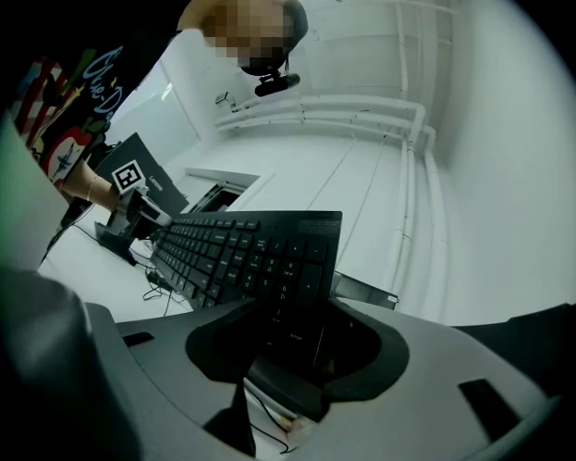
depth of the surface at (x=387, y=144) Looks like 111.7 cm.
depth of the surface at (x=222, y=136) Looks like 249.6 cm.
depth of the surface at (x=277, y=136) Looks like 179.8 cm.
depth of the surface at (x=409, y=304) Looks like 41.1 cm.
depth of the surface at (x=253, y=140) Looks like 196.0 cm.
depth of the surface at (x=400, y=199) Looks like 63.0 cm.
